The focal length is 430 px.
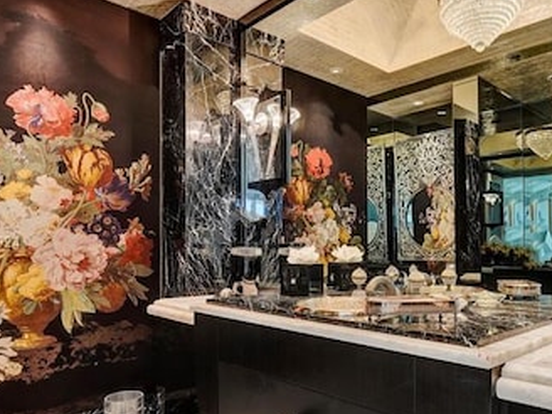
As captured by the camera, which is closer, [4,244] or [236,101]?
[4,244]

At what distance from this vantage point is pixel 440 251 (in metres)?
2.09

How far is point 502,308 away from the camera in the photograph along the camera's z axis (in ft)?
5.01

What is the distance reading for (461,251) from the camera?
78.4 inches

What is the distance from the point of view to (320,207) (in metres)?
2.85

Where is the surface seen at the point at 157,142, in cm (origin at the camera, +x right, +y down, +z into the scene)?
(-75, -41, 307)

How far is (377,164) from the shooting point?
2512 mm

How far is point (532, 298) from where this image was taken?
166 centimetres

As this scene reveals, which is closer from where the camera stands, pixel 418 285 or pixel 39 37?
pixel 418 285

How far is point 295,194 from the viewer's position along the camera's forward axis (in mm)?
2931

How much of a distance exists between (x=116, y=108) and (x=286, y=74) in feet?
3.72

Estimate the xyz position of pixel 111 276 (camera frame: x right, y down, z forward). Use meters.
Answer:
(-0.98, 0.45, 2.81)

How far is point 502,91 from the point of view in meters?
1.95

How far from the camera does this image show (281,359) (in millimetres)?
1618

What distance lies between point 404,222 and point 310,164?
0.84 m

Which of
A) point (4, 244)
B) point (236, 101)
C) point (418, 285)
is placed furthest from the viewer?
point (236, 101)

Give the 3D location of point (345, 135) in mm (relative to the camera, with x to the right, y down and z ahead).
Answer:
(476, -452, 2795)

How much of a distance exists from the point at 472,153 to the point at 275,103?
1.36m

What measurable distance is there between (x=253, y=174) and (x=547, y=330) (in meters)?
2.13

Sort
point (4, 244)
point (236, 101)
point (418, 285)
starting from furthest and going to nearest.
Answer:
1. point (236, 101)
2. point (4, 244)
3. point (418, 285)

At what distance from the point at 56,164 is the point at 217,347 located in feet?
4.83

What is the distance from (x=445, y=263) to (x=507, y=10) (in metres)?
1.19

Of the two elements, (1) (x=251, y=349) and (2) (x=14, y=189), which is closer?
(1) (x=251, y=349)
